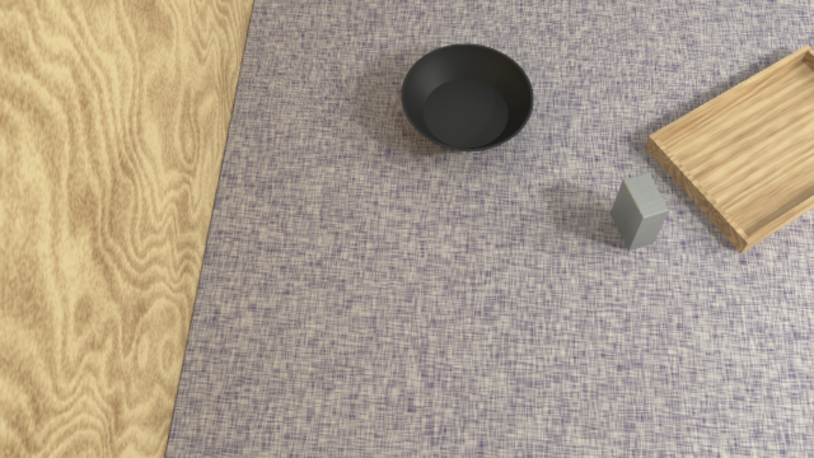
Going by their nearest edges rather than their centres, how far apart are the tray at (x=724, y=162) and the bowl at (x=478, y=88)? 0.11 m.
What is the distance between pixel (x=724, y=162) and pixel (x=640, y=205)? 0.14 m.
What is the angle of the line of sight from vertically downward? 29 deg.
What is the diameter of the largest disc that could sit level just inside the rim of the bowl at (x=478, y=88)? 0.12 m.
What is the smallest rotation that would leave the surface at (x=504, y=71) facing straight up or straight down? 55 deg.
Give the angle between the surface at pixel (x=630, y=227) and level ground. 90 deg.
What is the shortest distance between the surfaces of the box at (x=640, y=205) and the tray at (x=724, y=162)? 0.05 m.
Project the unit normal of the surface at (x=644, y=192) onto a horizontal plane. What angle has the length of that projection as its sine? 0 deg.
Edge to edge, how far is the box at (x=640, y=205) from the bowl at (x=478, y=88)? 0.10 m.
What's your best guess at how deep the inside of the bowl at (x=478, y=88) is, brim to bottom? 0.03 m.
